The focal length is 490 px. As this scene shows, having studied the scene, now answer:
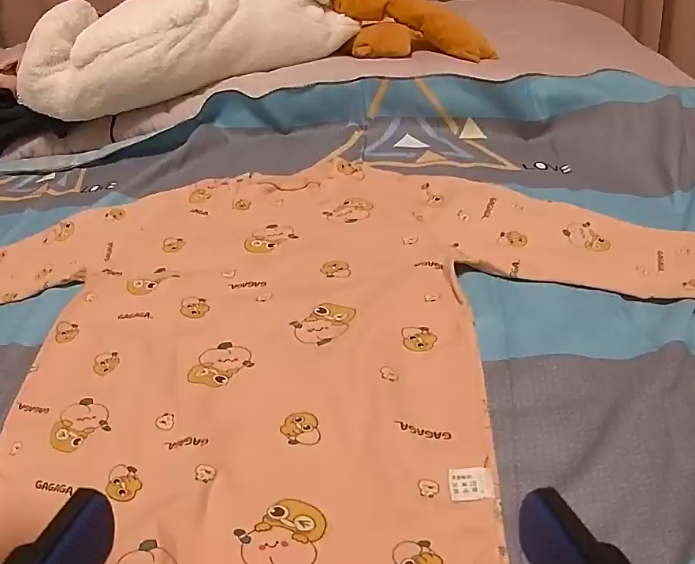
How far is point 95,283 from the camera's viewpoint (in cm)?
40.0

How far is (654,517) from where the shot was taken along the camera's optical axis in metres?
0.19

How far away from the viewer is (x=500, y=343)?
304mm

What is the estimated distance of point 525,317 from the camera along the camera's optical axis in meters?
0.32

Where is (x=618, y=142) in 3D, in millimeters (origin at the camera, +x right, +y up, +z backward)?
(329, 182, -510)

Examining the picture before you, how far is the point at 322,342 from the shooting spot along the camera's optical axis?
318mm

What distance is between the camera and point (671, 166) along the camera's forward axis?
468 millimetres

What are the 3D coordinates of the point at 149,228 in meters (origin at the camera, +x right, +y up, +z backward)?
(-0.202, 0.060, -0.468)

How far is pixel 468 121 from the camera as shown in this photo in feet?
1.93

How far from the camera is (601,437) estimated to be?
235 mm

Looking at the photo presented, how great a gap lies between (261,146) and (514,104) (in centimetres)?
32.6

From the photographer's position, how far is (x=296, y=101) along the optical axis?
605 mm

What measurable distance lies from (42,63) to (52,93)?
0.180 ft

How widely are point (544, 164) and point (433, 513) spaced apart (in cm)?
43.6

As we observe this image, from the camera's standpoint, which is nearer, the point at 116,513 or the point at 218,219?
the point at 116,513

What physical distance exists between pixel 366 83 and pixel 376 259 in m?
0.31

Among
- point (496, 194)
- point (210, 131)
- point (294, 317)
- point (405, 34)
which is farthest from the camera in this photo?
point (405, 34)

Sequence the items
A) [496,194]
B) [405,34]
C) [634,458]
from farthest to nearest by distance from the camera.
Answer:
[405,34], [496,194], [634,458]

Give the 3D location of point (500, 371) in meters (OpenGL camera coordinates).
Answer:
(0.095, -0.053, -0.286)

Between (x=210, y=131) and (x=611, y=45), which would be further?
(x=611, y=45)

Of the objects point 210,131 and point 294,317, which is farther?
point 210,131

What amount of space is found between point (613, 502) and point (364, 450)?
13.8 cm

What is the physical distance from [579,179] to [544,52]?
1.361ft
